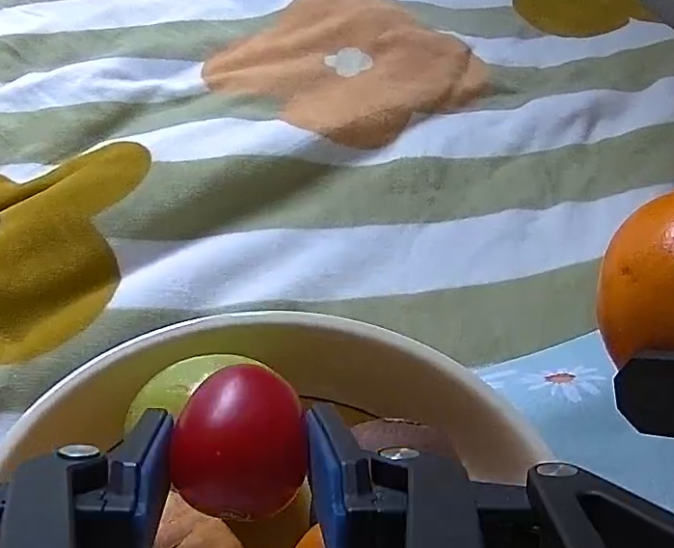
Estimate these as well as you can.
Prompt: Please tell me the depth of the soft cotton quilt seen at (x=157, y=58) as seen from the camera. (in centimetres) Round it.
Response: 71 cm

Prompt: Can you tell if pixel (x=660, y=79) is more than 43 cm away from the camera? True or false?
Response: True

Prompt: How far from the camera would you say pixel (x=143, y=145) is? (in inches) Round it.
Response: 23 in

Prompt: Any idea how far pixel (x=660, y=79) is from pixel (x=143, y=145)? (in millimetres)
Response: 558 mm

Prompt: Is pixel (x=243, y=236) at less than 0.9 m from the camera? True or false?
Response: True

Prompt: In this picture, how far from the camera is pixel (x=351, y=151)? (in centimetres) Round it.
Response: 63 cm

